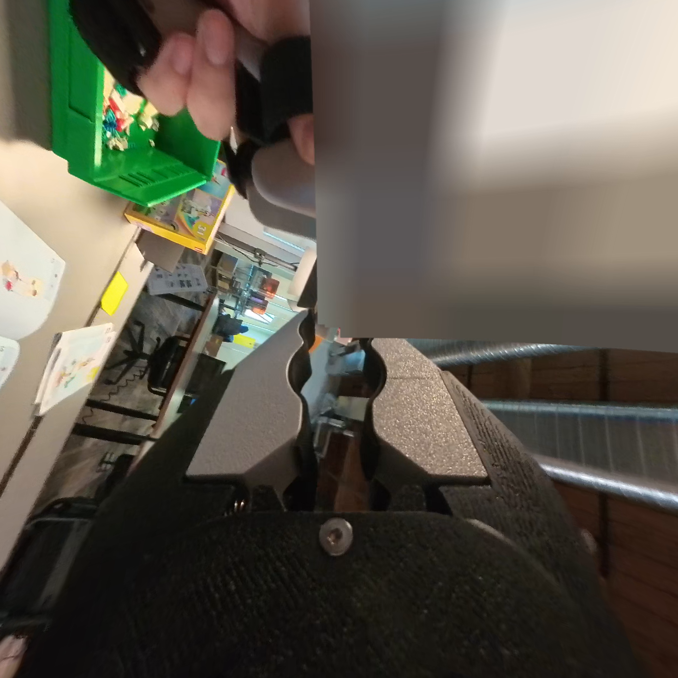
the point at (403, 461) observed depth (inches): 2.6
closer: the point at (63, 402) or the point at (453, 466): point at (453, 466)
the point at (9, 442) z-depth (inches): 17.4
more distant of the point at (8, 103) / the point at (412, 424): point at (8, 103)
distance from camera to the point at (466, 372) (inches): 128.1
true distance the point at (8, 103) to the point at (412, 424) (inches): 17.5
